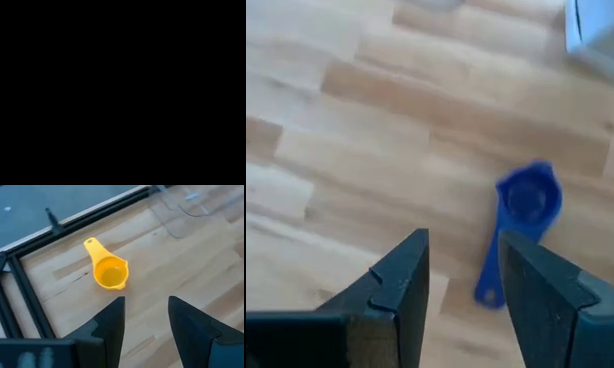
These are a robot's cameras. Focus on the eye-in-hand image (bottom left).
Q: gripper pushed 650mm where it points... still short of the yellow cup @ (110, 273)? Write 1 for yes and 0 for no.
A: 0
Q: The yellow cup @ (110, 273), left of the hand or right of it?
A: left
